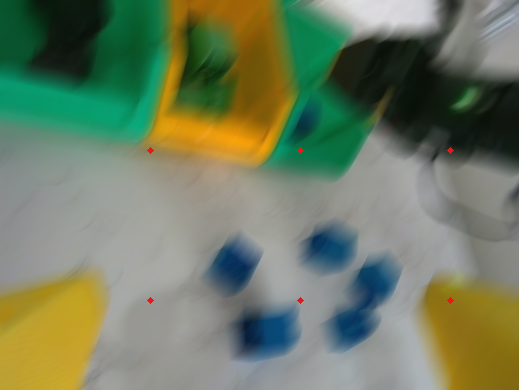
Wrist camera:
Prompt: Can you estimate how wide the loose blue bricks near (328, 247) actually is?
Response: roughly 2.0 in

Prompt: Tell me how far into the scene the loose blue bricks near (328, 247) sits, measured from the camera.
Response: roughly 13.1 in

